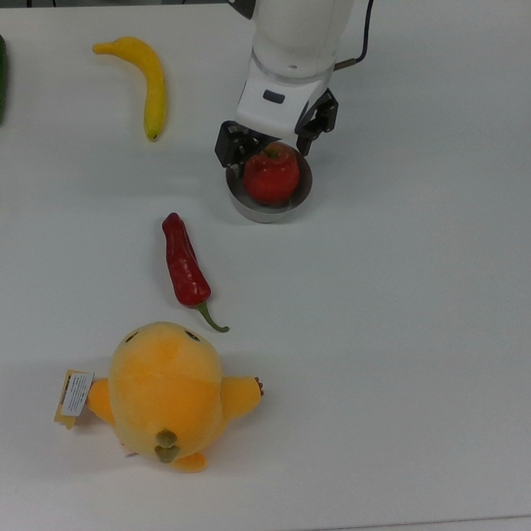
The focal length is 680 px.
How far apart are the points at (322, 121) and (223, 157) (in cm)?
13.5
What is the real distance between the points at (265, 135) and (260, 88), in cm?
12.2
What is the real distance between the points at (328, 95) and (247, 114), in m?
0.170
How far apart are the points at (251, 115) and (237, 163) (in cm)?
15.6
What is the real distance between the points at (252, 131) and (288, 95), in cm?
11.3
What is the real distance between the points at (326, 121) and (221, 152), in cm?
13.4
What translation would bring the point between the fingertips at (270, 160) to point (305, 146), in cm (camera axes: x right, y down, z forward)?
4.3, -1.6, -1.7
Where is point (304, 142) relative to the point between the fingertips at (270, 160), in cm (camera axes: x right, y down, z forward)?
4.2, -2.1, -1.7
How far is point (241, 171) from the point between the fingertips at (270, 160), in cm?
5.2
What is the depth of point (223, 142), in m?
0.814
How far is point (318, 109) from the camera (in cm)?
81.8
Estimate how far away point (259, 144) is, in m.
0.814
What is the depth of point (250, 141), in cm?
83.0
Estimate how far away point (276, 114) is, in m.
0.684
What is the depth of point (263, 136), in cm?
80.9
